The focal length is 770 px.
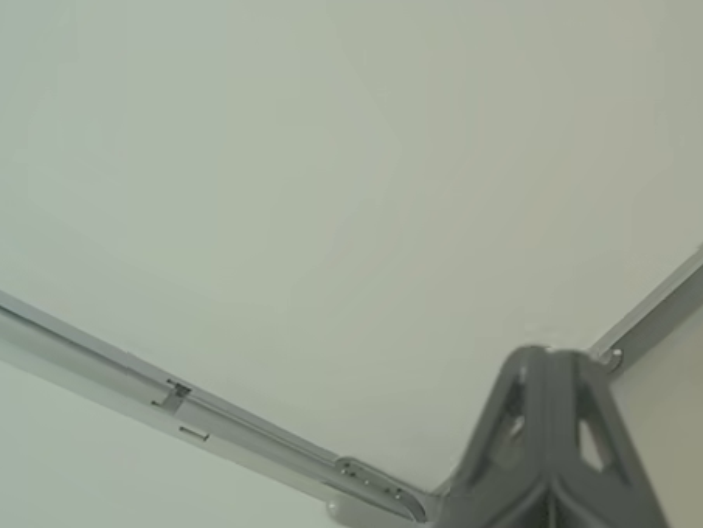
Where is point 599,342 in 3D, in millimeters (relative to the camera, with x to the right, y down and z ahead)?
(325, 103, 959)

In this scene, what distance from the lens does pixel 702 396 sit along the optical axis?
32.72 inches

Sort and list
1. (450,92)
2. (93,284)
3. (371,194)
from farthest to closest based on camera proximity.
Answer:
(93,284) → (371,194) → (450,92)

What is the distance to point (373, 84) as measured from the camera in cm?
83.1

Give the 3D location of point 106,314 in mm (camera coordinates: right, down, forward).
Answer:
(-310, 68, 1077)

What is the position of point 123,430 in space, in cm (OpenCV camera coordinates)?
(-26.8, 20.3, 98.6)

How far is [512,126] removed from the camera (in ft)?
2.702

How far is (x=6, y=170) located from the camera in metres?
0.974

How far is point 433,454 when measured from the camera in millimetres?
1128

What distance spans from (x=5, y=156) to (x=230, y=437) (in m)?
0.431

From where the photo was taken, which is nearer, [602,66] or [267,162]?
[602,66]

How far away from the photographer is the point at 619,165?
0.821 metres

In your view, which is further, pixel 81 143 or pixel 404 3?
pixel 81 143

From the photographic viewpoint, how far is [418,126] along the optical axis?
84.7cm

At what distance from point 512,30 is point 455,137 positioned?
133 millimetres

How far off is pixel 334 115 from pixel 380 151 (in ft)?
0.205

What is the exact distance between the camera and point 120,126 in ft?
3.000

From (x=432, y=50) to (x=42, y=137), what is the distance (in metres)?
0.450

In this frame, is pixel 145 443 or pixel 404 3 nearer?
pixel 404 3

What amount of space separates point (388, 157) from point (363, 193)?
5.6cm

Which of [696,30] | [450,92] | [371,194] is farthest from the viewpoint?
[371,194]

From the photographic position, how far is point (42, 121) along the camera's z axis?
3.051 ft

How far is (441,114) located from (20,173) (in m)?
0.492
